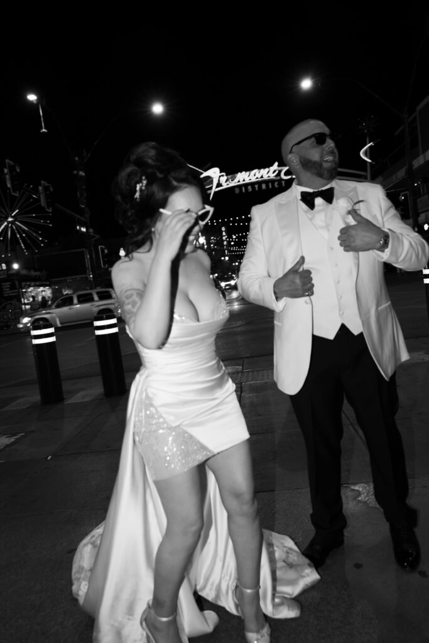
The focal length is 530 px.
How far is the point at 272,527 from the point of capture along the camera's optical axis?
3.14 meters

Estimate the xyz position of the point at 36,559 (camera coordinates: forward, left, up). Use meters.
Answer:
(3.10, 1.03, -1.39)

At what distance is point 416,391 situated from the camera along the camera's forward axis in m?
5.63

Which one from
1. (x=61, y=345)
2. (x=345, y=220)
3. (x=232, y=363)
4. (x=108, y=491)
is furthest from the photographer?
(x=61, y=345)

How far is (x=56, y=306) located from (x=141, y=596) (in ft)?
72.5

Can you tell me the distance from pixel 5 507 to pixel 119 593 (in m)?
1.98

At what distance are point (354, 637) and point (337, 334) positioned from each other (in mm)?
1338

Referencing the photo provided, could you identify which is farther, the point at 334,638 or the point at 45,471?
the point at 45,471

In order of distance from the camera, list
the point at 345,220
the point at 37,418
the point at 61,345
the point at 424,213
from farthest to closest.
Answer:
1. the point at 424,213
2. the point at 61,345
3. the point at 37,418
4. the point at 345,220

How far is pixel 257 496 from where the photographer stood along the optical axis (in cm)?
358

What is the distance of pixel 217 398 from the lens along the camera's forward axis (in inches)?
83.6

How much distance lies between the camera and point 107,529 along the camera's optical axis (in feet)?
7.75

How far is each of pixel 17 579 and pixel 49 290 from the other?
39.0m

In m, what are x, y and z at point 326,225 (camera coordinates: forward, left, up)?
(2.74, -0.57, 0.49)

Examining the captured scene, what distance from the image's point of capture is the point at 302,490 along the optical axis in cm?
359

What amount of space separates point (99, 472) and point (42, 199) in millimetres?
17026

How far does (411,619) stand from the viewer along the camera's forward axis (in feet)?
7.25

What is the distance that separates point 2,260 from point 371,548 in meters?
52.9

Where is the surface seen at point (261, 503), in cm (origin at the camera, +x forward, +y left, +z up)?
(346, -31, -119)

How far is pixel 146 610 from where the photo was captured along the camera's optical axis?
2.29 m

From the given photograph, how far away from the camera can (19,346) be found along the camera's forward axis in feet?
55.9

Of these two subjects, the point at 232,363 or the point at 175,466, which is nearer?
the point at 175,466

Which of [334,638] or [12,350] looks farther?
[12,350]
